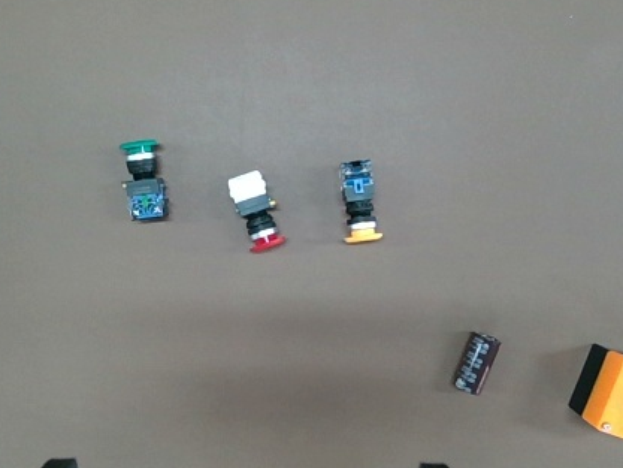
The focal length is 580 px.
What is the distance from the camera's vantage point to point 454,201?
2.025 ft

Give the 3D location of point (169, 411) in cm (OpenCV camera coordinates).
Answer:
(-15.6, 19.6, 62.2)

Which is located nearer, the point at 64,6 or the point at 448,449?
the point at 64,6

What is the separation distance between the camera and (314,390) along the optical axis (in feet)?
2.052

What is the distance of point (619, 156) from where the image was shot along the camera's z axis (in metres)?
0.620

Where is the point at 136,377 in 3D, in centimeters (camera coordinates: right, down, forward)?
(-19.1, 15.7, 61.8)

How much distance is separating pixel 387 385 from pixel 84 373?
0.332 m

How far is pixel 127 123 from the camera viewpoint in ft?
1.974

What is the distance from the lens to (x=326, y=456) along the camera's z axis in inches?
24.82

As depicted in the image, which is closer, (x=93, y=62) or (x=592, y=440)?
(x=93, y=62)

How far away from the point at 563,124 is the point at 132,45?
0.454 meters

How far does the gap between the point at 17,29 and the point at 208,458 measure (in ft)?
1.633

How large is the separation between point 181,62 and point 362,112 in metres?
0.193

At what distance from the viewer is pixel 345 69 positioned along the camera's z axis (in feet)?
1.986

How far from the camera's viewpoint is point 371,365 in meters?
0.625

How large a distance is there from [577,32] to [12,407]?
0.722 meters

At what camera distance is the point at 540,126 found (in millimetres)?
615

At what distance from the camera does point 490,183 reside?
2.025ft

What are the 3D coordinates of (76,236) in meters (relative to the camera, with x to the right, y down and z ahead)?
(-0.250, 0.003, 0.607)

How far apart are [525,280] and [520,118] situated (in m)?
0.170
